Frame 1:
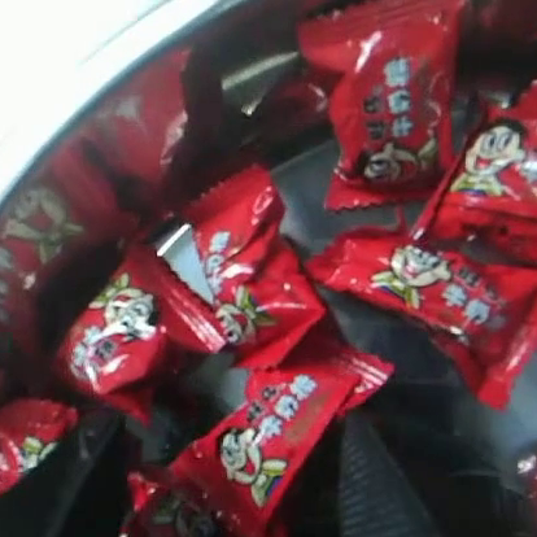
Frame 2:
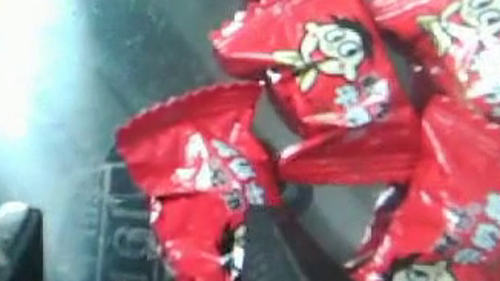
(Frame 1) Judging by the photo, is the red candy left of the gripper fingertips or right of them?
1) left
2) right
2
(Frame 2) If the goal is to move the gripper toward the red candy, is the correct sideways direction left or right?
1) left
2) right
2
